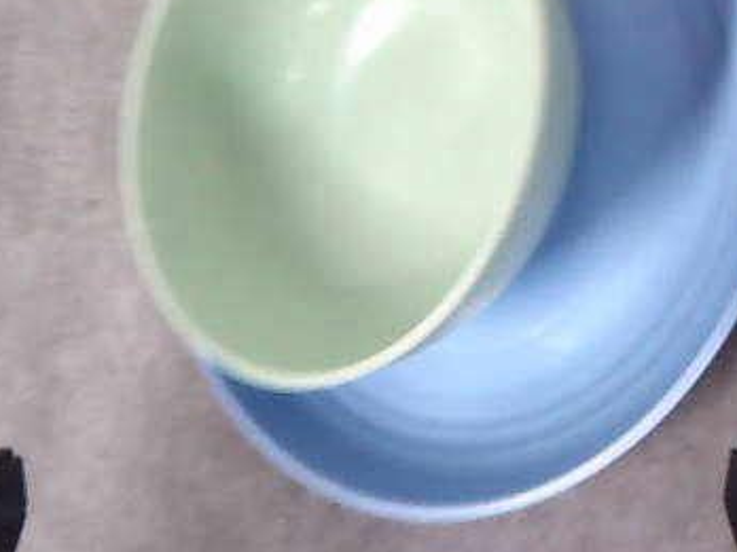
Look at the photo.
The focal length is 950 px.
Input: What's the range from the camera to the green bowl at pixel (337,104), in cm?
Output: Its depth is about 29 centimetres.
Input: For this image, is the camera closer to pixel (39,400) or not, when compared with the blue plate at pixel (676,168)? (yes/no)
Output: No
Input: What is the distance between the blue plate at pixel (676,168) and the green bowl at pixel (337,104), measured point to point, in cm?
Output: Just about 11 centimetres.
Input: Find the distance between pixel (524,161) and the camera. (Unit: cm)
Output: Looks like 20 centimetres.
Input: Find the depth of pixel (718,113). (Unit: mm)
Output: Estimated at 223 millimetres.
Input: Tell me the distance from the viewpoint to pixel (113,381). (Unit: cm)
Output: 37 centimetres from the camera.
